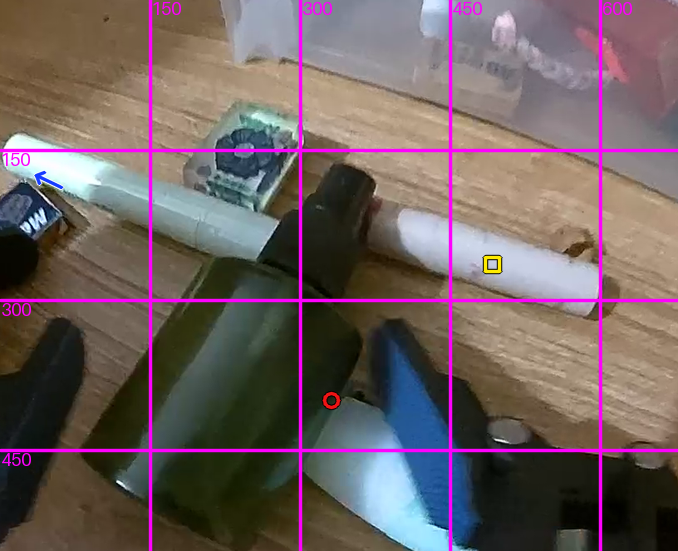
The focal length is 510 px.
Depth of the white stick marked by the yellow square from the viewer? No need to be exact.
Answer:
14 cm
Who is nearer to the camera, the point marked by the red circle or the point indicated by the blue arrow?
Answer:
The point marked by the red circle
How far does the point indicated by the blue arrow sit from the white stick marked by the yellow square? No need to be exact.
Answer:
15 cm
